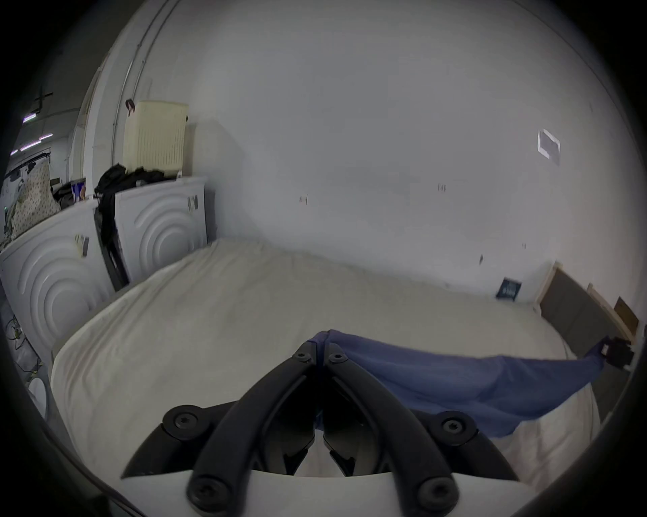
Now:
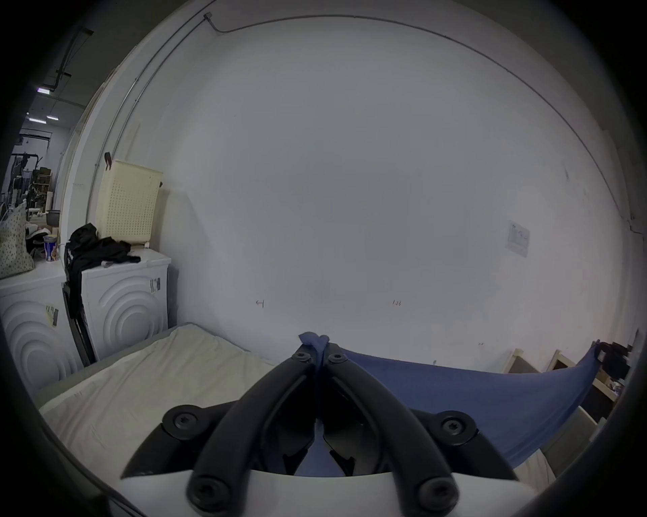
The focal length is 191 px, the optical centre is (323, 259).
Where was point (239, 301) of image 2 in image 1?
[277, 197]
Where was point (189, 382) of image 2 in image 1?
[228, 281]
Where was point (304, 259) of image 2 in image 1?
[340, 145]
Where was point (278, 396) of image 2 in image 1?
on the gripper
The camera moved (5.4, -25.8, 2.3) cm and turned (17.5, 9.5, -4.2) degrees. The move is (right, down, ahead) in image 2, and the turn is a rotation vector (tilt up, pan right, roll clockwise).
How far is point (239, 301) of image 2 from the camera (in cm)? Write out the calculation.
Match in image 1: (277, 197)
Lens distortion: too large to triangulate
Depth by eye ~ 86.6 cm
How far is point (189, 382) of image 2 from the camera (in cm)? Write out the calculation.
Match in image 1: (228, 281)
Lens distortion: too large to triangulate
Depth by eye ~ 55.1 cm
